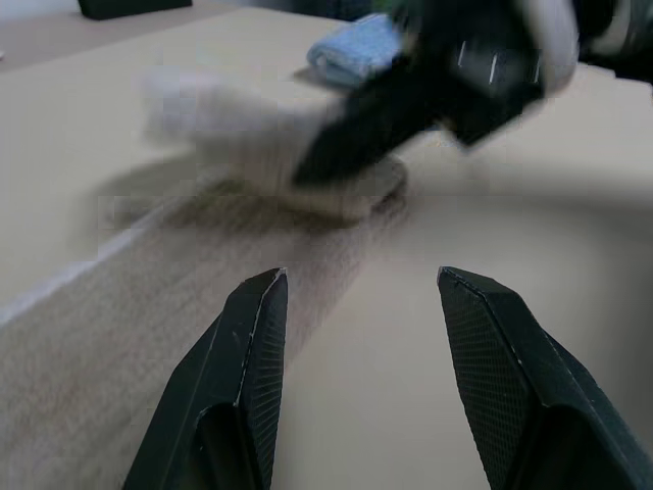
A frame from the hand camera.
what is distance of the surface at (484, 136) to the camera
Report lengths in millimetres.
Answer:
I'd estimate 164 mm.
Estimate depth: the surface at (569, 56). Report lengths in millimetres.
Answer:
Maybe 140 mm.
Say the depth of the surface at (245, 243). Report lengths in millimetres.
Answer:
Around 201 mm.
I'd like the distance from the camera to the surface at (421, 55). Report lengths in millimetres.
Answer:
Somewhere near 148 mm.
